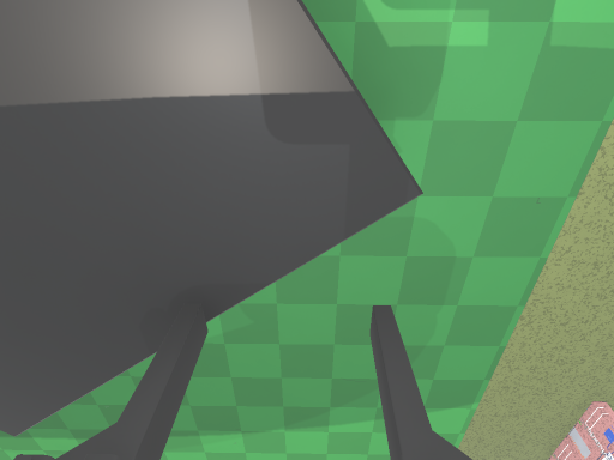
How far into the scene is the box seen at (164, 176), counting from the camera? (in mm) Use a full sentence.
From the viewpoint of this photo, the box seen at (164, 176) is 88 millimeters away.
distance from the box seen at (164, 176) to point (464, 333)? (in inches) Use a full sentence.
The real-world distance between the box seen at (164, 176) and point (464, 333) is approximately 7.7 inches.
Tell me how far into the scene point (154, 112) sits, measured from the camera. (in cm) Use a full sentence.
Relative to the camera, point (154, 112) sits at a depth of 7.9 centimeters.
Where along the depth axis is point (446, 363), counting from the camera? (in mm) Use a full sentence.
Point (446, 363) sits 221 millimeters from the camera.
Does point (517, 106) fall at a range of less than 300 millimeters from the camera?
Yes
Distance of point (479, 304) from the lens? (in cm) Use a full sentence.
The camera sees point (479, 304) at a depth of 19.3 centimeters.
